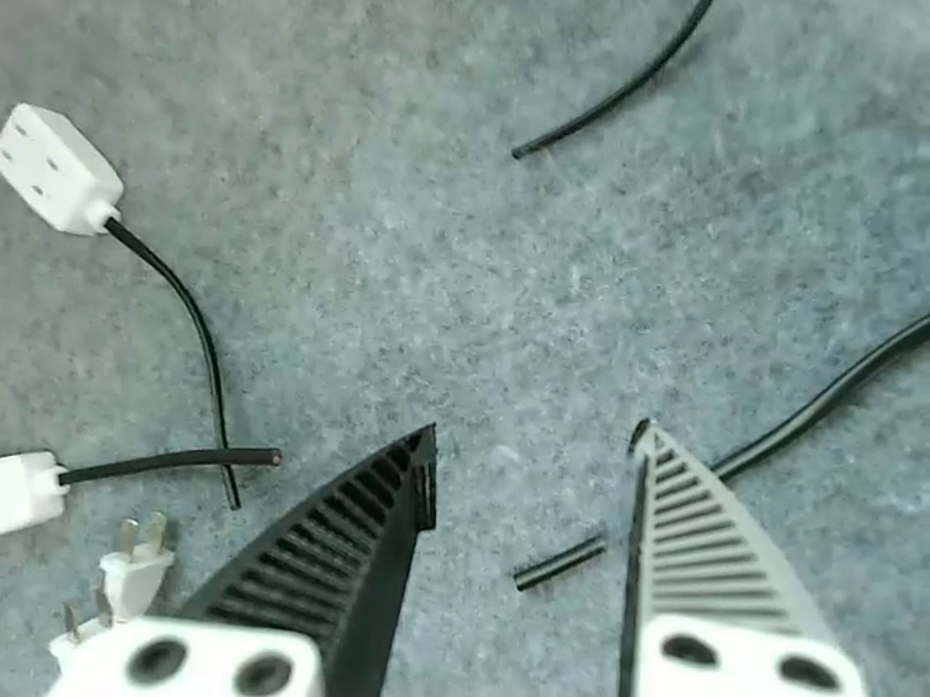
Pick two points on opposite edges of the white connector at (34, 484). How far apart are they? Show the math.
Physical size ≈ 2.8 cm
Opposite edges: (34, 452), (34, 524)
Size in pixels = 524 - 452 = 72 px
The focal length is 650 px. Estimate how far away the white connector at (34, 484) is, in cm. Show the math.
Depth = focal length × physical size / size in pixels = 650 × 2.8 / 72 = 25.3 cm
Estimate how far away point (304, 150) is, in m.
0.226
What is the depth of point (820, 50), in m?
0.167
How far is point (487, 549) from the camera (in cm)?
19.8
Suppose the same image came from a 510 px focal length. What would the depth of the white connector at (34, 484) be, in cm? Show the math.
Depth = focal length × physical size / size in pixels = 510 × 2.8 / 72 = 19.8 cm
